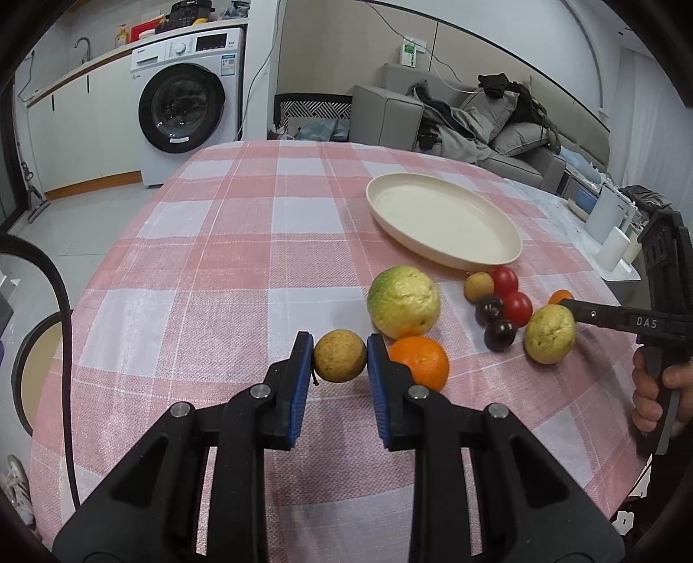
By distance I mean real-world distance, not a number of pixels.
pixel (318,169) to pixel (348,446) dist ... 37.1 centimeters
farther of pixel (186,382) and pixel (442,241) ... Pixel (442,241)
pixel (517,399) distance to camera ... 14.5 centimeters
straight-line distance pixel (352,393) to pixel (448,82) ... 207.9 centimeters
